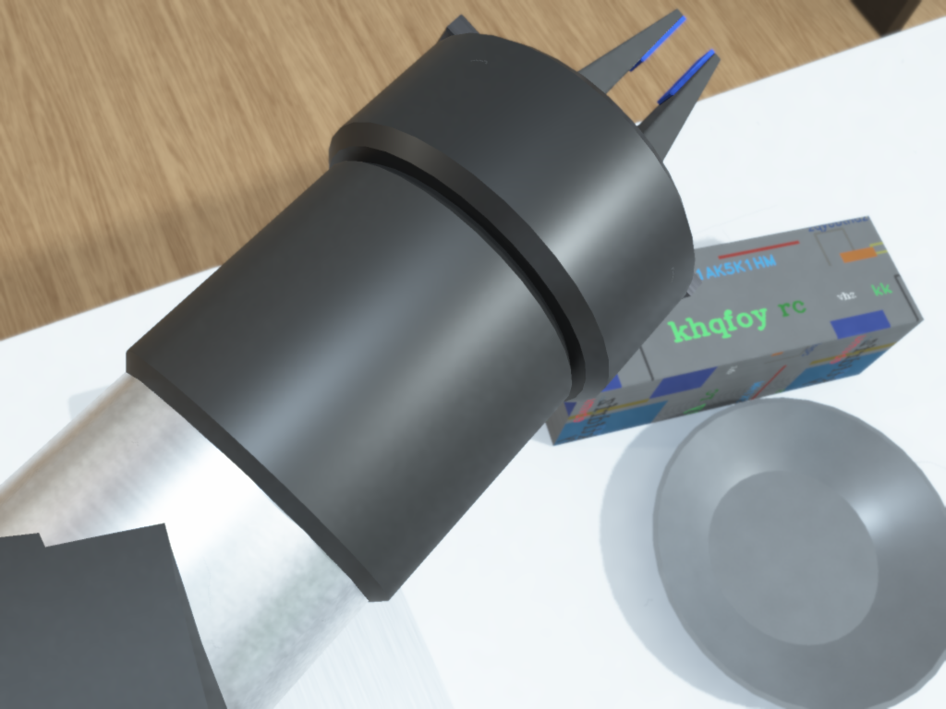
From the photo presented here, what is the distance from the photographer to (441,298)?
0.168 meters

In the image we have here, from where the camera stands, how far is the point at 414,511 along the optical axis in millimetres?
170

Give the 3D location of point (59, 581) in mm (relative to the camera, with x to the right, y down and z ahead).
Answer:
(-66, 36, 145)

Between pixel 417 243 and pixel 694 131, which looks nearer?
pixel 417 243

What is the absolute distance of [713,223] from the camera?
0.587 metres

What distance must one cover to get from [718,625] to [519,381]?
334 millimetres

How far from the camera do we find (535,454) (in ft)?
1.658

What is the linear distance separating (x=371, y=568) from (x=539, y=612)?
1.050 feet

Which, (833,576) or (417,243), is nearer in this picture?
(417,243)

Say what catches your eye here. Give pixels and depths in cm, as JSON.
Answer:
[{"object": "plate", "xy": [805, 555], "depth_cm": 49.2}]

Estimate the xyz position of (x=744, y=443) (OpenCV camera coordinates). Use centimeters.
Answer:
(15.2, 5.0, 50.8)

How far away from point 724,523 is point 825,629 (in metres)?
0.073

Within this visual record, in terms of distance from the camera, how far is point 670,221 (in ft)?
0.612

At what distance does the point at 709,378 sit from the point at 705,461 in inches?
2.03

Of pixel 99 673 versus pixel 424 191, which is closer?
pixel 99 673

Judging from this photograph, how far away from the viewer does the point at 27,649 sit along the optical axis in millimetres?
137

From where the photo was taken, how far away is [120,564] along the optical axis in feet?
0.480

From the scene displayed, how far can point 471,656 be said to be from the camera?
45.5 cm
